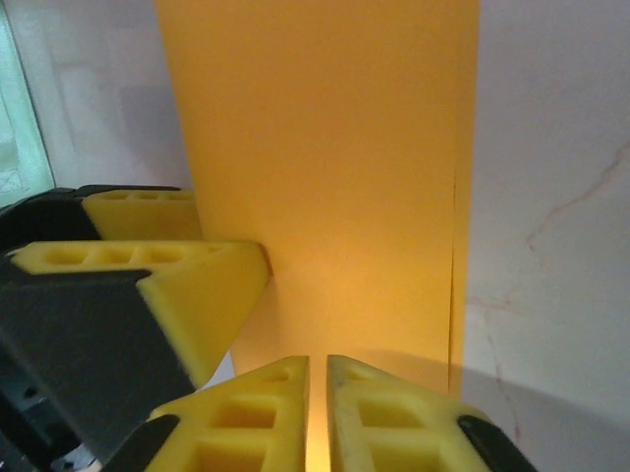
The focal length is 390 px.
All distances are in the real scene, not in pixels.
pixel (561, 455) → pixel (433, 259) length	2.1 inches.
lens-to-pixel (561, 455) distance	3.5 inches.
pixel (457, 257) depth value	3.6 inches.
pixel (298, 136) ↔ pixel (273, 73) distance	0.7 inches.
true distance pixel (93, 446) to pixel (457, 257)	4.1 inches.
sensor-to-pixel (93, 446) distance	3.9 inches.
pixel (298, 136) observed depth	4.2 inches.
closer to camera (pixel (102, 171) vs pixel (273, 73))	Pixel (273, 73).
